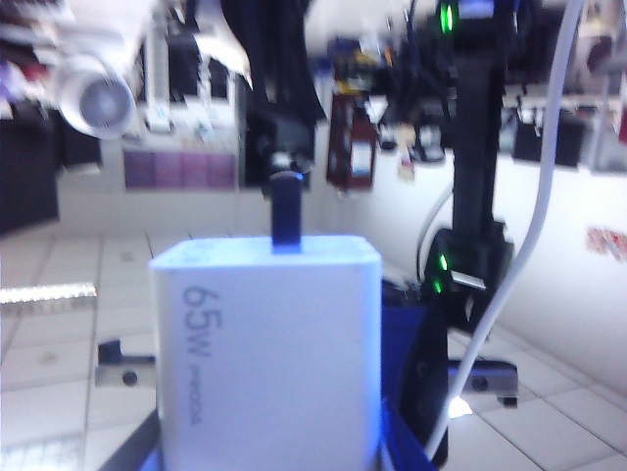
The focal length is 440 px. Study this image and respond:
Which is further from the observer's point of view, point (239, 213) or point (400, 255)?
point (239, 213)

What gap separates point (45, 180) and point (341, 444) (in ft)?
5.07

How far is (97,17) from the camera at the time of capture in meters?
1.12

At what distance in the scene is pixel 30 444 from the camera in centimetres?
242.9

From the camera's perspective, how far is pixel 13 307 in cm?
372.4

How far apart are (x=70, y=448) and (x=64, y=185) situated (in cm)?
381.7

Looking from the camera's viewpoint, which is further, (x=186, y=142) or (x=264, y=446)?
(x=186, y=142)

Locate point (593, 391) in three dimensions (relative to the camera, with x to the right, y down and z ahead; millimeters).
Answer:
(2091, 1197, 3411)

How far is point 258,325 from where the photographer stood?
7.8 cm

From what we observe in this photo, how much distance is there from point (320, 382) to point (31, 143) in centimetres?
150.1

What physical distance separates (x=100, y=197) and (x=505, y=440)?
199.22 inches

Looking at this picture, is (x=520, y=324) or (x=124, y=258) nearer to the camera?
(x=520, y=324)

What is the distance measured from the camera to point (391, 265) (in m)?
5.75

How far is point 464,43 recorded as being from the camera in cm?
39.9

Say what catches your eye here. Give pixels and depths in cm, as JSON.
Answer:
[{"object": "charger", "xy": [265, 353], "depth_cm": 7.8}]

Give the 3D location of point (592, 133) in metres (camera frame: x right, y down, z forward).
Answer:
(2.087, -0.765, 3.422)

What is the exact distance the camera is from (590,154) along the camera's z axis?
135.42 inches

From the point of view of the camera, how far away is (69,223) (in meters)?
5.50
